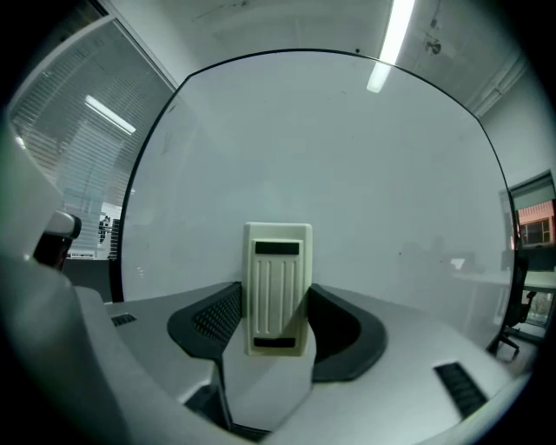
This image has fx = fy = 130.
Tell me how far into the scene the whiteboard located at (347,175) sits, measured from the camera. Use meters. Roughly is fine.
0.13

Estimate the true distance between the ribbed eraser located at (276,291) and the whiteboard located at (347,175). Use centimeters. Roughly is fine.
13

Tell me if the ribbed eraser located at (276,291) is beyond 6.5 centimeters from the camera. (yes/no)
Yes.

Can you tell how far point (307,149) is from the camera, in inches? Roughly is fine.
5

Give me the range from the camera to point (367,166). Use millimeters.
127

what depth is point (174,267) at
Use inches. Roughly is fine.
5

